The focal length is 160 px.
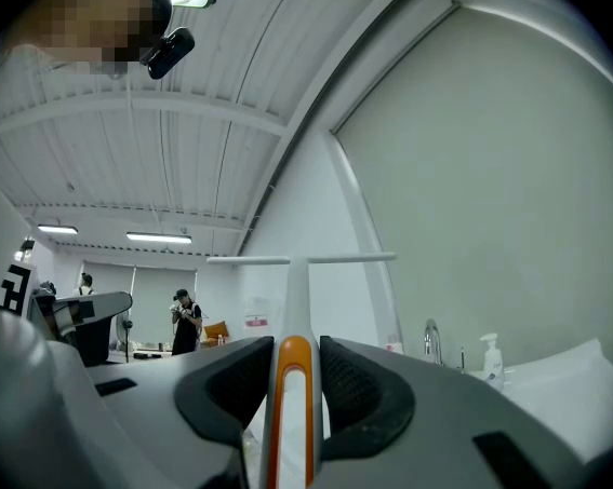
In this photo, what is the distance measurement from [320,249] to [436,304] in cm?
69.1

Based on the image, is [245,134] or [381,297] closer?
[381,297]

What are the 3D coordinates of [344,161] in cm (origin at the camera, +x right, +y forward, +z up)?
(27.7, 111.9, 60.6)

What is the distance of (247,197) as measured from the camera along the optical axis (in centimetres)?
234.5

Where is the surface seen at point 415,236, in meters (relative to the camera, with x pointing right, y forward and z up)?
(0.505, 0.685, 0.040)

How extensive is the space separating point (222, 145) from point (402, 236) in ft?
6.276

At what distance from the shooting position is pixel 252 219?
2.574 metres

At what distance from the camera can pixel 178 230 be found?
269.4 cm

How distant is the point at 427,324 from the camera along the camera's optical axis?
35.5 cm

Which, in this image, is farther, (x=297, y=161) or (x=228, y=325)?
(x=228, y=325)

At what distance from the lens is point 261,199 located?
7.117 feet

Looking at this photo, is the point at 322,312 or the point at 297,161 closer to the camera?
the point at 322,312

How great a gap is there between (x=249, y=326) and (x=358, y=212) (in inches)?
49.55

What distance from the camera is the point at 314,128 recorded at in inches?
51.30

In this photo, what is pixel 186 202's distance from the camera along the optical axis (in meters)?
2.134

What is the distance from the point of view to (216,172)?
182.4cm

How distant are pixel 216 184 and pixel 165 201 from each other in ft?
3.005

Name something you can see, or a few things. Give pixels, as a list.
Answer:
- handle [294,303]
